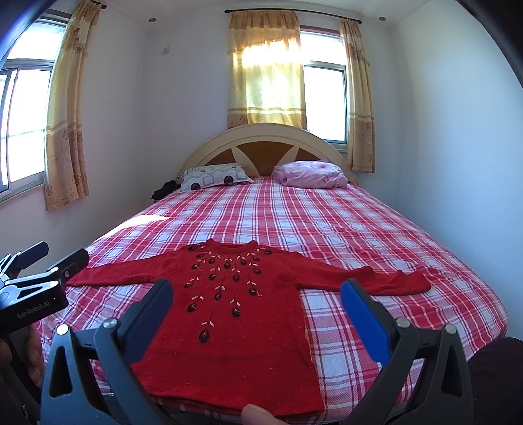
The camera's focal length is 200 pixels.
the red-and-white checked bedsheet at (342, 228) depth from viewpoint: 77.9 centimetres.
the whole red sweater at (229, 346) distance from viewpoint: 30.4 centimetres.
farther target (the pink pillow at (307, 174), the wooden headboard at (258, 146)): The wooden headboard.
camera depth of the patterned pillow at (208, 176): 153.9 centimetres.
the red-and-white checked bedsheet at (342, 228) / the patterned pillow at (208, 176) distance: 113.2 centimetres.
